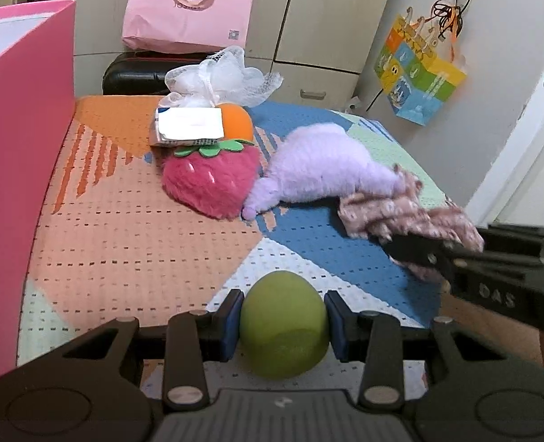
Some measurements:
farther from lens, the spot at pixel [73, 402] or the spot at pixel [58, 326]:
The spot at pixel [58, 326]
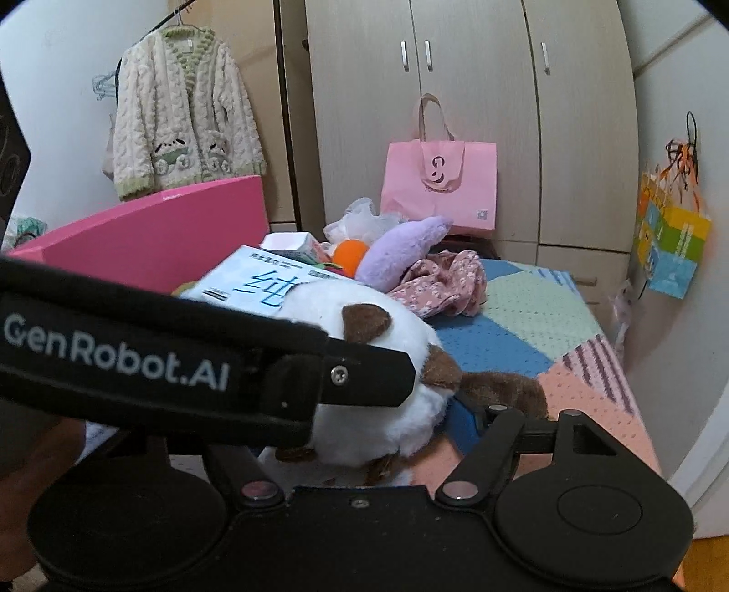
farther from lens, the spot at pixel [212, 250] or the spot at pixel [164, 529]:
The spot at pixel [212, 250]
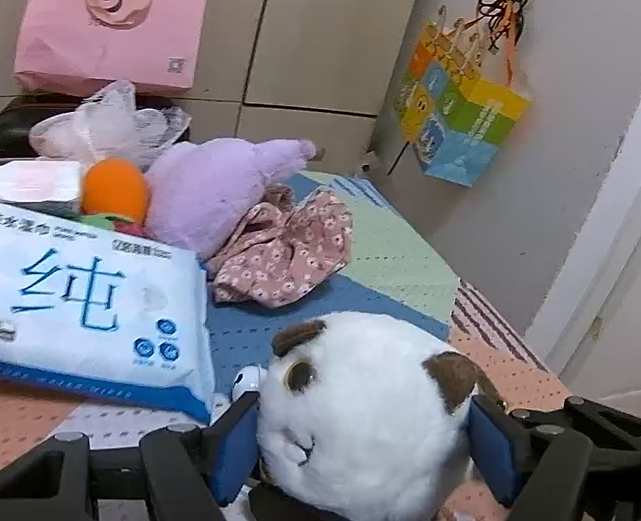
farther from lens, the spot at pixel [425, 91] or the spot at pixel [359, 89]:
The spot at pixel [359, 89]
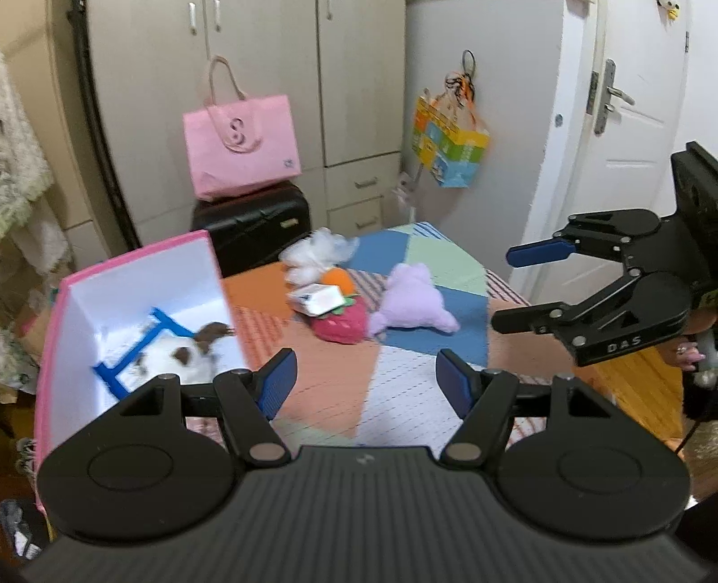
farther from lens, the spot at pixel [624, 375] or the spot at pixel [432, 429]:
The spot at pixel [624, 375]
